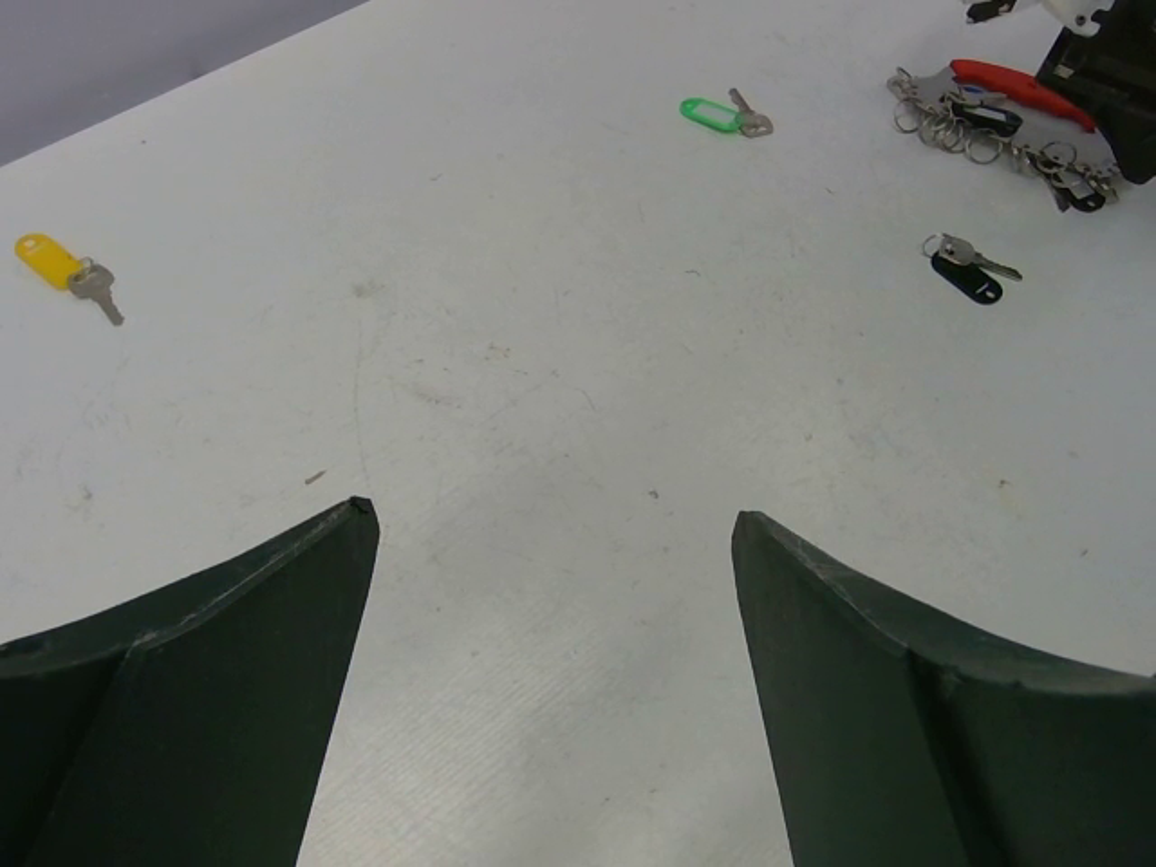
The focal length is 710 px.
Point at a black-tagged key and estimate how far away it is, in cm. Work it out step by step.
Location: (972, 280)
Opposite edges: (937, 252), (997, 301)
Size in pixels = sqrt((997 - 937)^2 + (301 - 252)^2) = 77 px
Actual size: about 4.7 cm
Distance = focal length * actual size / size in pixels = 710 * 4.7 / 77 = 43.3 cm
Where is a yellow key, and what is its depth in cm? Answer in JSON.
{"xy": [38, 251], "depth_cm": 44.8}
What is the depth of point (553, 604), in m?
0.356
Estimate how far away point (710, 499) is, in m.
0.380
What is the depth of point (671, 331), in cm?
42.9
